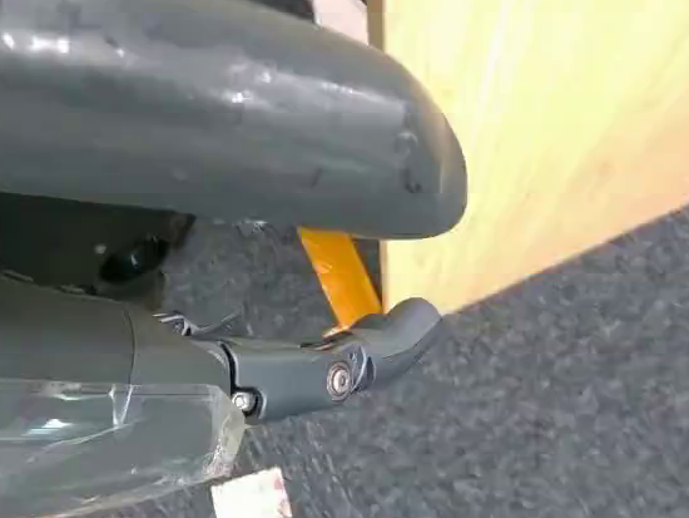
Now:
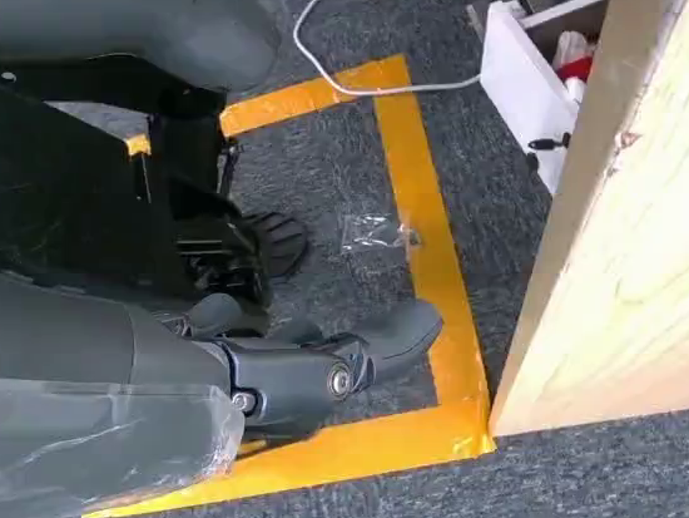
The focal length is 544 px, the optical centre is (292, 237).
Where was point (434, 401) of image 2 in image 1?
[333, 323]
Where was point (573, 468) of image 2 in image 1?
[460, 346]
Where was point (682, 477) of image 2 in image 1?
[541, 326]
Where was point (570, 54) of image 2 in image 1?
hidden
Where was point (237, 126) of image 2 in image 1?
hidden
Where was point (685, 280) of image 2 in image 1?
[472, 62]
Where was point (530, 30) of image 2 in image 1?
out of view
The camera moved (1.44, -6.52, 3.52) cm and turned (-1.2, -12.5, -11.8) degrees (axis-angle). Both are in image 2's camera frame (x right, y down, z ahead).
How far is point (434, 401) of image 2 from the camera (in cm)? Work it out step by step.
Match in image 1: (333, 323)
Lens distortion: small
With the camera's turn undone = (333, 323) rotated by (1.2, 12.5, 11.8) degrees = (437, 334)
Shift in y = 334 - 401 = -67 px
Pixels from centre = 334 - 237 = 97 px
Depth = (focal length · move down - pixels from centre · move ahead) / shift = (544 · (-6.52) - 97 · 3.52) / (-67) = (-3546.88 - 341.44) / (-67) = -3888.32 / (-67) = 58.0 cm
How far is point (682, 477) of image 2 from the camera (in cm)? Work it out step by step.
Match in image 1: (541, 326)
Lens distortion: small
With the camera's turn undone = (541, 326) rotated by (1.2, 12.5, 11.8) degrees = (674, 394)
Shift in y = 394 - 477 = -83 px
Pixels from centre = 394 - 237 = 157 px
Depth = (focal length · move down - pixels from centre · move ahead) / shift = (544 · (-6.52) - 157 · 3.52) / (-83) = (-3546.88 - 552.64) / (-83) = -4099.52 / (-83) = 49.4 cm
